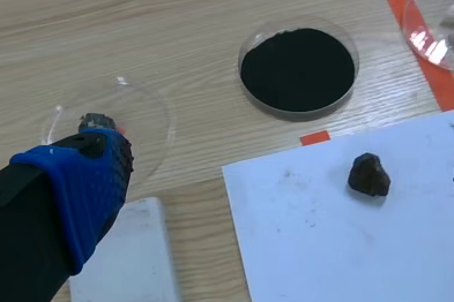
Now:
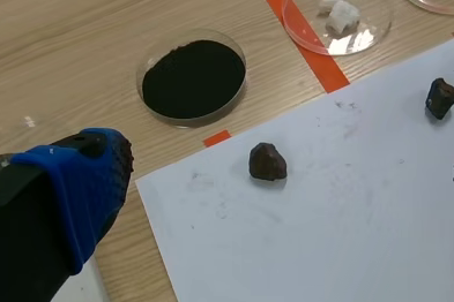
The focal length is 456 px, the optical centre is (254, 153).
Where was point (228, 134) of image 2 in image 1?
[327, 135]
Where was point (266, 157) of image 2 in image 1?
[372, 170]
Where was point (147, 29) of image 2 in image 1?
[253, 6]
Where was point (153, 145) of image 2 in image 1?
[244, 133]
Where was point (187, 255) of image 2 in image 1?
[269, 258]
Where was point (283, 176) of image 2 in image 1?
[384, 194]
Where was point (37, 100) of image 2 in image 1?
[129, 61]
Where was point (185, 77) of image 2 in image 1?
[289, 65]
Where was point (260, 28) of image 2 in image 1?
[376, 26]
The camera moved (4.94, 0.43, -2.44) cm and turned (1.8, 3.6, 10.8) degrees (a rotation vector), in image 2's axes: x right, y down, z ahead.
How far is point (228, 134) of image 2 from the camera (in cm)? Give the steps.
Same point in image 1: (327, 135)
Lens distortion: small
Corrected for the turn = (327, 135) rotated by (-1.8, -3.6, -10.8) degrees = (295, 139)
Shift in x = 295 - 228 = 67 px
Pixels from centre = 295 - 254 = 41 px
Depth = (focal length × move right - pixels from centre × move ahead) / shift = (456 × 4.94 - 41 × (-2.44)) / 67 = (2252.64 - (-100.04)) / 67 = 2352.68 / 67 = 35.1 cm
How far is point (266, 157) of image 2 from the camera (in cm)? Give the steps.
Same point in image 1: (372, 170)
Lens distortion: small
Corrected for the turn = (372, 170) rotated by (-1.8, -3.6, -10.8) degrees = (345, 164)
Shift in x = 345 - 266 = 79 px
Pixels from centre = 345 - 254 = 91 px
Depth = (focal length × move right - pixels from centre × move ahead) / shift = (456 × 4.94 - 91 × (-2.44)) / 79 = (2252.64 - (-222.04)) / 79 = 2474.68 / 79 = 31.3 cm
